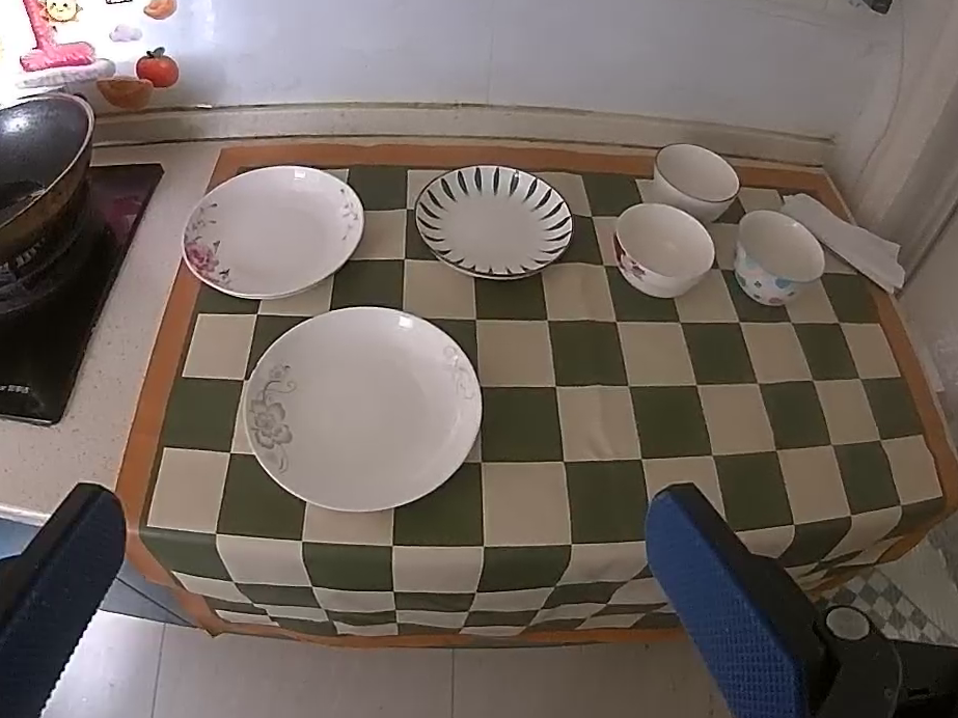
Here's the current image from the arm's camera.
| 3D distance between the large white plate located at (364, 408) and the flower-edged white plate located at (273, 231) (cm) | 27.6 |
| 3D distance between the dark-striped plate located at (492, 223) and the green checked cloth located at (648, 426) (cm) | 31.1 |
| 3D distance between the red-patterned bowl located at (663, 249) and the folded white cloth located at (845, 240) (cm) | 31.7 |
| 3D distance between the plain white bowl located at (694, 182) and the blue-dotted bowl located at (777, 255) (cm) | 15.2 |
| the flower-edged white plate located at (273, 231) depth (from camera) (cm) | 76.6 |
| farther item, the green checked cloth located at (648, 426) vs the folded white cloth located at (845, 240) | folded white cloth |
